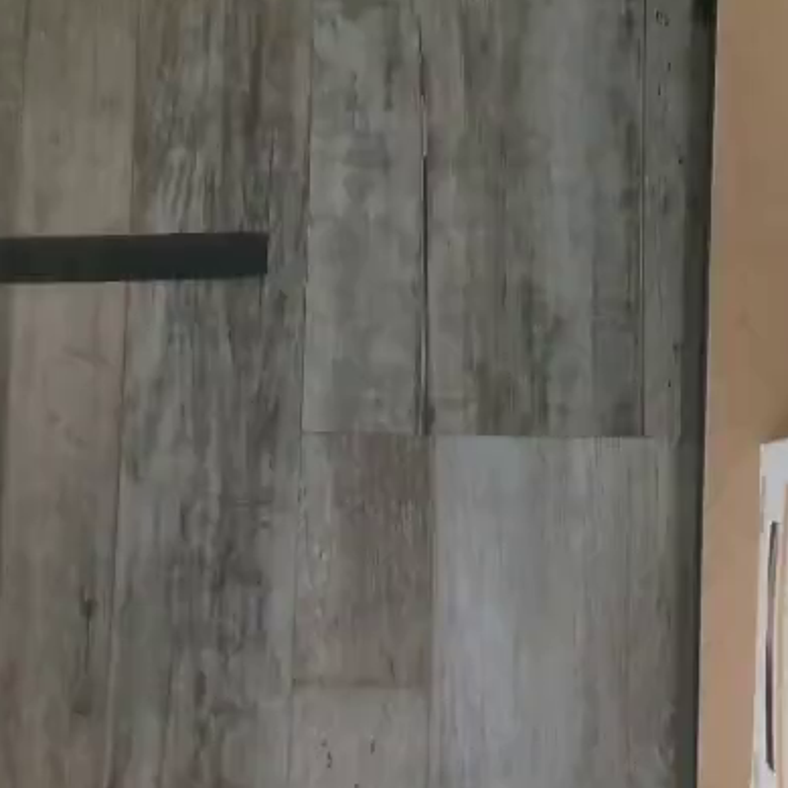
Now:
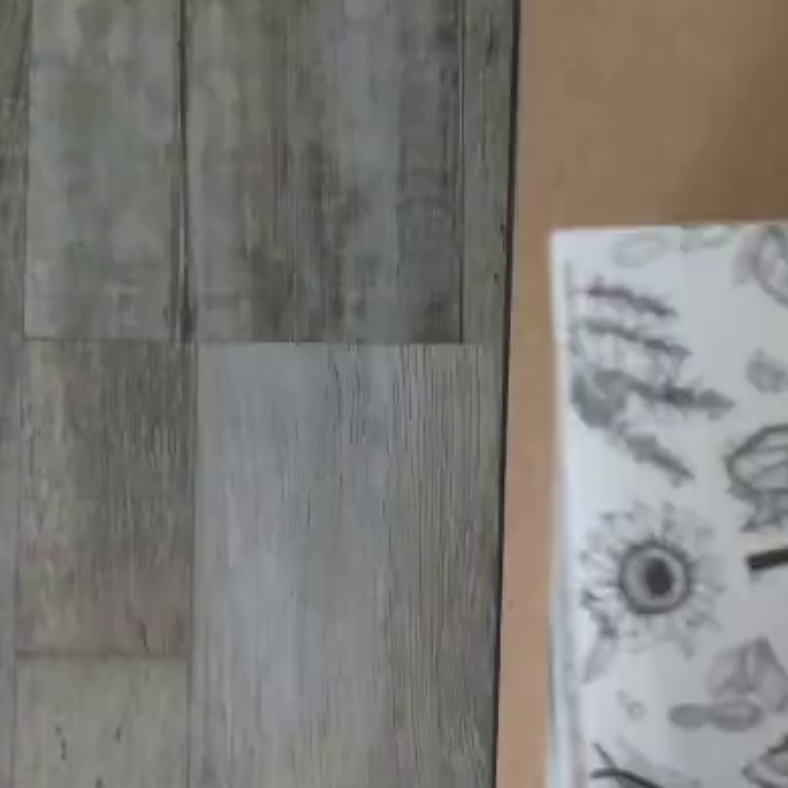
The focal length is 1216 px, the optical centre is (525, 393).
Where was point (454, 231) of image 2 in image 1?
[636, 349]
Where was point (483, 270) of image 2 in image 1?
[659, 380]
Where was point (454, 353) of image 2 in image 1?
[638, 445]
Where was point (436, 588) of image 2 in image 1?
[623, 633]
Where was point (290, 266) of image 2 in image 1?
[508, 376]
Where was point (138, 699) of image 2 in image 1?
[388, 720]
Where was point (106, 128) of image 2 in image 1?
[366, 270]
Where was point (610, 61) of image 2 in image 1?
[782, 232]
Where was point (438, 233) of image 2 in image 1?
[624, 351]
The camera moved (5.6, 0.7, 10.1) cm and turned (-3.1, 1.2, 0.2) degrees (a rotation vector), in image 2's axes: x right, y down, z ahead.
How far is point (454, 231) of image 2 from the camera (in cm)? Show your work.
Match in image 1: (636, 349)
Lens distortion: small
Without the rotation = (636, 349) rotated by (3.1, -1.2, -0.2) degrees = (610, 283)
Parallax in x = 610 - 454 = 156 px
Pixels from centre = 610 - 525 = 85 px
Depth = (focal length · move right - pixels from centre · move ahead) / parallax = (1216 · 5.6 - 85 · 10.1) / 156 = (6809.6 - 858.5) / 156 = 5951.1 / 156 = 38.1 cm
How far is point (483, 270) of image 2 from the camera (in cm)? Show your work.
Match in image 1: (659, 380)
Lens distortion: small
Without the rotation = (659, 380) rotated by (3.1, -1.2, -0.2) degrees = (633, 314)
Parallax in x = 633 - 483 = 150 px
Pixels from centre = 633 - 525 = 108 px
Depth = (focal length · move right - pixels from centre · move ahead) / parallax = (1216 · 5.6 - 108 · 10.1) / 150 = (6809.6 - 1090.8) / 150 = 5718.8 / 150 = 38.1 cm
